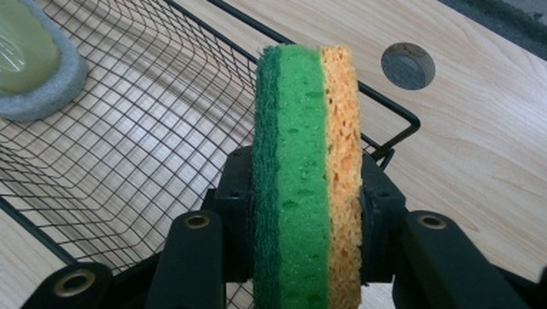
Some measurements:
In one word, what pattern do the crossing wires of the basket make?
Grid
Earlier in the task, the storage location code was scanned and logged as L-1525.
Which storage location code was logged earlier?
L-1525
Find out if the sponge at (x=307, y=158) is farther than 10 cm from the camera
no
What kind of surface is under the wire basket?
The basket is on a pale surface with a wood-grain look.
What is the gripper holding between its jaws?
A green and orange sponge
